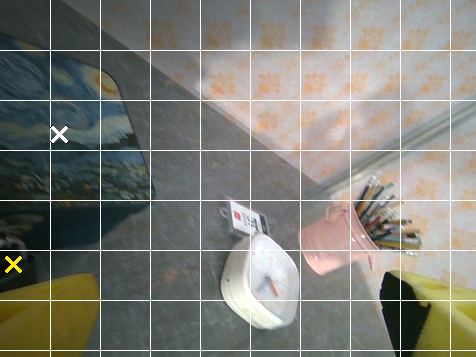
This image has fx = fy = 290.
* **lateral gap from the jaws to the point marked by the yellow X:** 129 mm left
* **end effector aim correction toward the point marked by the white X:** 111 mm left / 19 mm up
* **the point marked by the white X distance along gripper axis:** 103 mm
